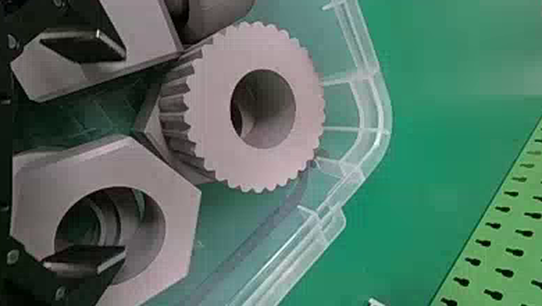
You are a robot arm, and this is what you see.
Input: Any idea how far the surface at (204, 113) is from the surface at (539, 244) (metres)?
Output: 0.674 metres
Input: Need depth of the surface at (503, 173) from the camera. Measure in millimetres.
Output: 688 millimetres
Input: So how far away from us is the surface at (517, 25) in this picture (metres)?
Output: 0.677 metres
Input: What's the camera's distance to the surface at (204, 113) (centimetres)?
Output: 16.5 centimetres
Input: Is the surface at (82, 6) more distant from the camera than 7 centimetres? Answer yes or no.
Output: yes
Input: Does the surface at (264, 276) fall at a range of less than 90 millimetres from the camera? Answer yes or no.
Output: no
